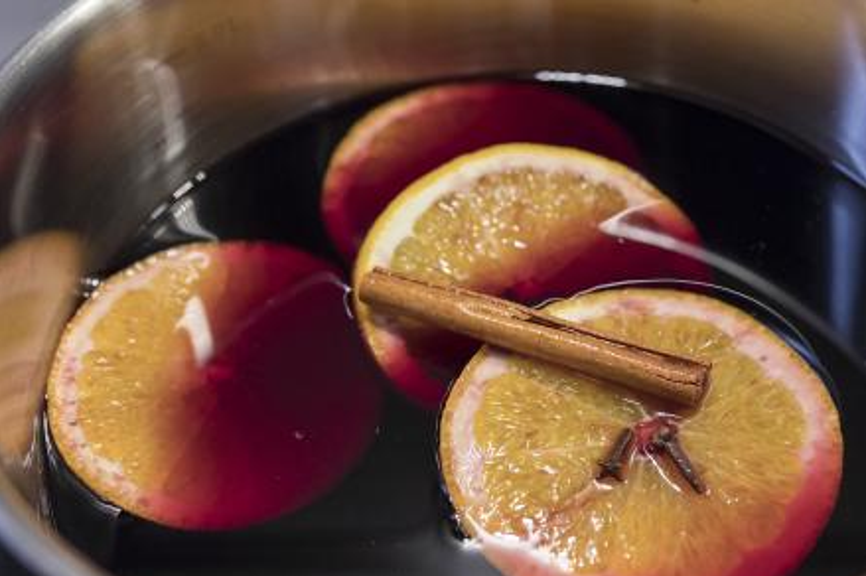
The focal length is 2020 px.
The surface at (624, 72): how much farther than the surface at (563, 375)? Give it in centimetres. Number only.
7.0
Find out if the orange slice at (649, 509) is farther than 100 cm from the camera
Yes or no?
No
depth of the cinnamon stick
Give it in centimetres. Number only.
40.5
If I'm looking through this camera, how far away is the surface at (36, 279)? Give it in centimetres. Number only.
42.7
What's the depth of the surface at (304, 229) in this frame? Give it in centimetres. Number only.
44.7
